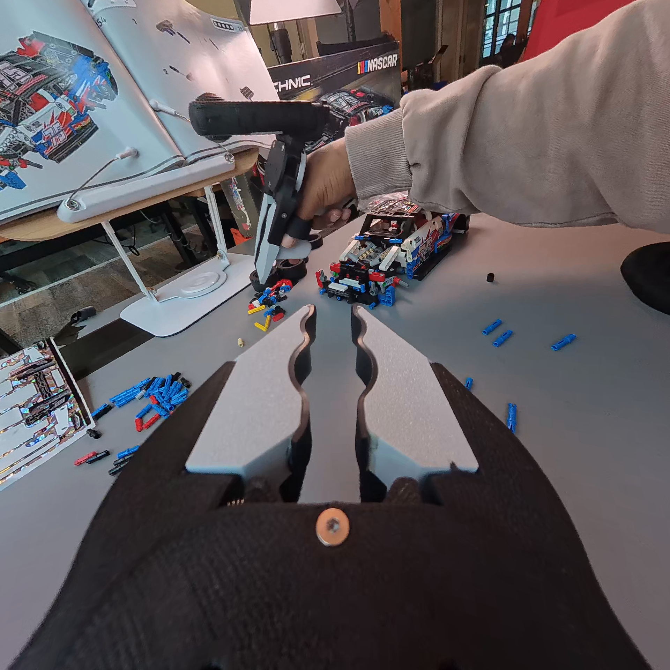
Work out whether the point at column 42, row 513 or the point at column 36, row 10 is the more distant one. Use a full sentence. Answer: Comparing the point at column 36, row 10 and the point at column 42, row 513, the more distant object is the point at column 36, row 10.
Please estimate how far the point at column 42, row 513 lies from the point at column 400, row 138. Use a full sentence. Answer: distance from the point at column 42, row 513 to the point at column 400, row 138 is roughly 43.3 cm
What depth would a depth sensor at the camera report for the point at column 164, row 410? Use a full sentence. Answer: Judging by eye, the point at column 164, row 410 is 26.6 cm from the camera.
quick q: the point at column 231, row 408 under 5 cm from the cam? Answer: No.
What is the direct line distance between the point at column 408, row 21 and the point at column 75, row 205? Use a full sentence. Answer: A straight line from the point at column 408, row 21 to the point at column 75, row 205 would be 719.0 cm long.
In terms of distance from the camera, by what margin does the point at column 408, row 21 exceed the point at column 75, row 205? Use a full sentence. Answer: In this image, the point at column 408, row 21 is behind the point at column 75, row 205 by roughly 459.1 cm.
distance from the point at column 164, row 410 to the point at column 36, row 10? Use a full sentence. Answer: Taking depth into account, the point at column 164, row 410 and the point at column 36, row 10 are 40.5 cm apart.
